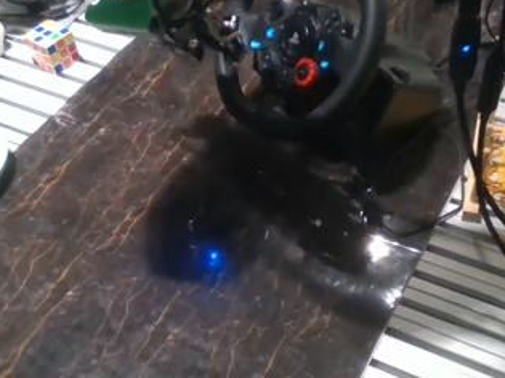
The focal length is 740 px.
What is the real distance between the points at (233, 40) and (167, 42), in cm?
11.6
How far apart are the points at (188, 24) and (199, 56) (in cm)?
15.1
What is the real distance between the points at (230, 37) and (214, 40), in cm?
5.0
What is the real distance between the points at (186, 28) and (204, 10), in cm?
3.3
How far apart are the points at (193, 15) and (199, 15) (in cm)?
1.4
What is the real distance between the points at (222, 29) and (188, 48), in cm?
10.2
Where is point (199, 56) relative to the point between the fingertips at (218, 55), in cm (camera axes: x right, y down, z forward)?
-2.7, 0.2, 0.3
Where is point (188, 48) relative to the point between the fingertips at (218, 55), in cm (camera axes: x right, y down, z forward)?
-3.8, -0.3, -2.5
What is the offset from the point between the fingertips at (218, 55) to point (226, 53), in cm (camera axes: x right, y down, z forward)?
1.7, 0.9, -5.4
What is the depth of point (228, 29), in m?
0.903
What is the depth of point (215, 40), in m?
0.944
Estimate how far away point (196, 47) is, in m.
1.007
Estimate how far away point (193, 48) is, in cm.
100.0
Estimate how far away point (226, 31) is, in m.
0.907
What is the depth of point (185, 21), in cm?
86.1
